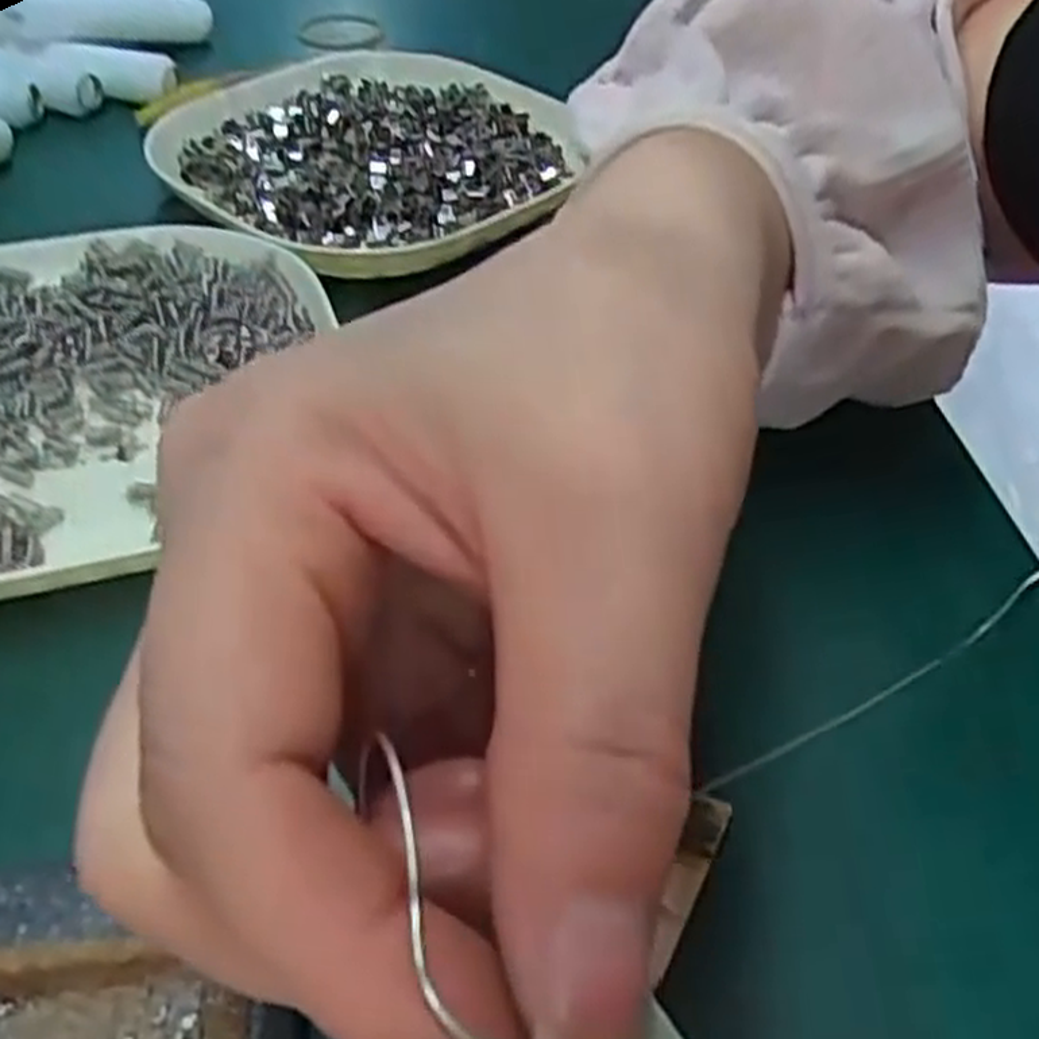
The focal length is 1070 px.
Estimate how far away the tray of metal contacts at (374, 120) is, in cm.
38.6
